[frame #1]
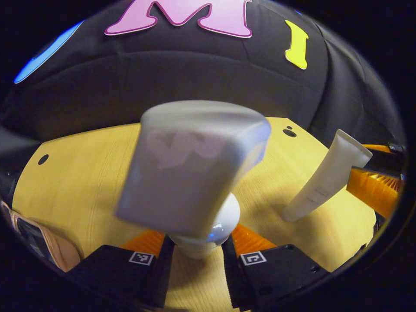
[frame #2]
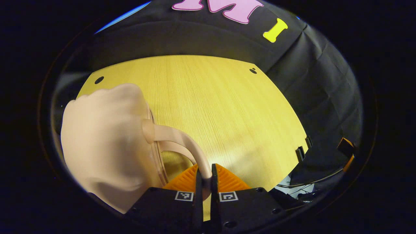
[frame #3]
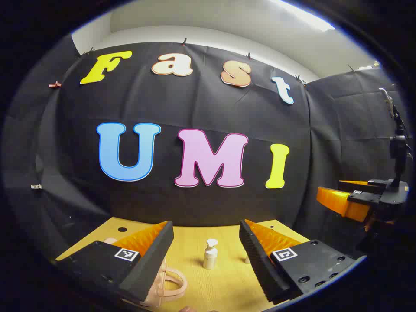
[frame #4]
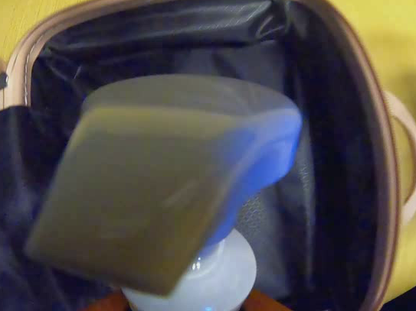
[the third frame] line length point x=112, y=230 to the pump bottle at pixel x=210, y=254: 58.9 cm
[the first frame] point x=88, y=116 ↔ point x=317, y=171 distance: 53.5 cm
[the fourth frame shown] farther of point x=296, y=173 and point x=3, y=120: Point x=296, y=173
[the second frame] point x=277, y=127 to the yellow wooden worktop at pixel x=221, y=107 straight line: 26.2 cm
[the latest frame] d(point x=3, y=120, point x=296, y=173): 22.4 cm
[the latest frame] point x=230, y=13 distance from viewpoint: 15.4 cm
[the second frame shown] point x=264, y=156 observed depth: 27.8 cm
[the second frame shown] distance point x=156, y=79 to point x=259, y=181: 52.1 cm
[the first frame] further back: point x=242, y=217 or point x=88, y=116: Point x=88, y=116
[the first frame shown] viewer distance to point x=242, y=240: 9.3 cm
